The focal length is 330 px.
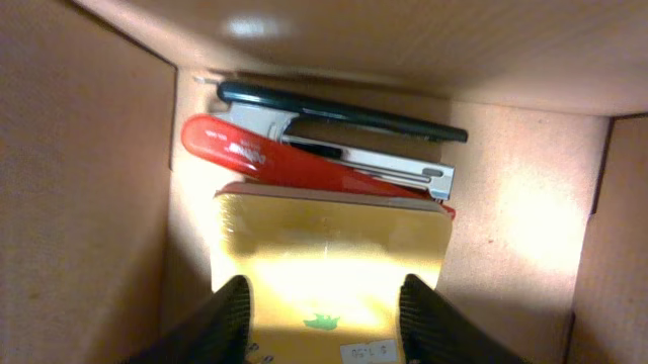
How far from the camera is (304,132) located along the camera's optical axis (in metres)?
0.13

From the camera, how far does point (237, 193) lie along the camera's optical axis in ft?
0.31

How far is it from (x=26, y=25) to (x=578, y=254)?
0.20 meters

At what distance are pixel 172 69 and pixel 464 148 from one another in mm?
122

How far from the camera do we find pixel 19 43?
62 millimetres

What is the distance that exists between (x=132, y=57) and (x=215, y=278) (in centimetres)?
7.2

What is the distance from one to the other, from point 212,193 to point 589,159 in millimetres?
161

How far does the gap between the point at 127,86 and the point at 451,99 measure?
0.382ft

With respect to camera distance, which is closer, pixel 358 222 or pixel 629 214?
pixel 358 222

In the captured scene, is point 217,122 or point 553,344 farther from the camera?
point 553,344

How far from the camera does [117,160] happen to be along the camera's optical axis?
10.0cm

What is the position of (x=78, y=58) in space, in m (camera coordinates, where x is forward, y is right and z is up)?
(0.078, -0.058, 0.029)

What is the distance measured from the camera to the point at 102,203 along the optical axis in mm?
95

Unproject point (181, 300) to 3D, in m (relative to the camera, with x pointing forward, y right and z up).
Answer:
(0.142, -0.061, -0.052)

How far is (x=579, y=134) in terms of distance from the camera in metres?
0.14

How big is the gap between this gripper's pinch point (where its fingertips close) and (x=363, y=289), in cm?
1.4

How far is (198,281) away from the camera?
0.464 ft

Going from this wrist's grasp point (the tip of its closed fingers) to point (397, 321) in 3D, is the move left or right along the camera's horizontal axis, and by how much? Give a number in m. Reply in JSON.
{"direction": "right", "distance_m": 0.024}

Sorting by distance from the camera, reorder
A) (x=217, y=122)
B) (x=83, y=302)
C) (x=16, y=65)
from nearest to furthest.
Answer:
(x=16, y=65)
(x=83, y=302)
(x=217, y=122)

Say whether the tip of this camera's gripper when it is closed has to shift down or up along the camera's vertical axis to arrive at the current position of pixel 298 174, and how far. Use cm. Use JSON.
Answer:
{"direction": "up", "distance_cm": 3.7}

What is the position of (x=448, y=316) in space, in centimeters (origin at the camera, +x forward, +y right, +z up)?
(6.7, 2.6, -2.8)

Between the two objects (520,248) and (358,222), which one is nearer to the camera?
(358,222)

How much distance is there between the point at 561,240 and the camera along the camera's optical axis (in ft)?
0.47

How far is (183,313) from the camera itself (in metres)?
0.14

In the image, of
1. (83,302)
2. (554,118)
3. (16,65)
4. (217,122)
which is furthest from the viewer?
(554,118)

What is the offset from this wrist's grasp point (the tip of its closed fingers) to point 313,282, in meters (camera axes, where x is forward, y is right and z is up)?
(0.003, -0.002, 0.004)

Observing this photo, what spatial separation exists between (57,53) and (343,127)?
0.300 ft
